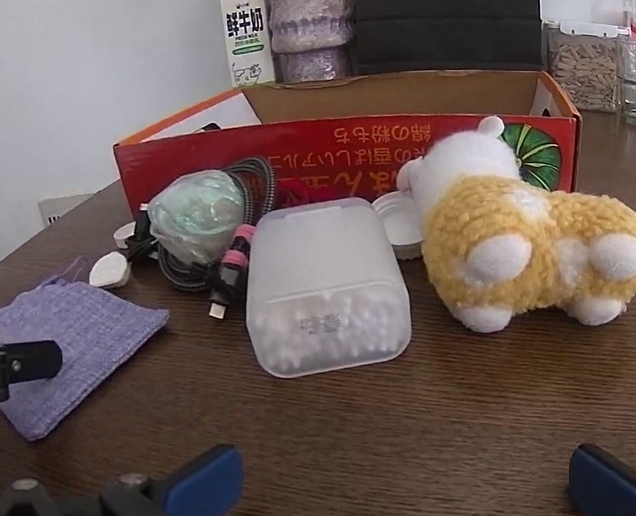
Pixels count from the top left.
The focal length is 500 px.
The estimated depth of point 259,215 from the camera is 11.1 in.
In the depth comparison of point 441,329 and point 163,67, the closer one is point 441,329.
The camera is separated from point 106,17 by 36.4 in.
Comparing point 84,450 with point 327,11, the nearer to the camera is point 84,450.
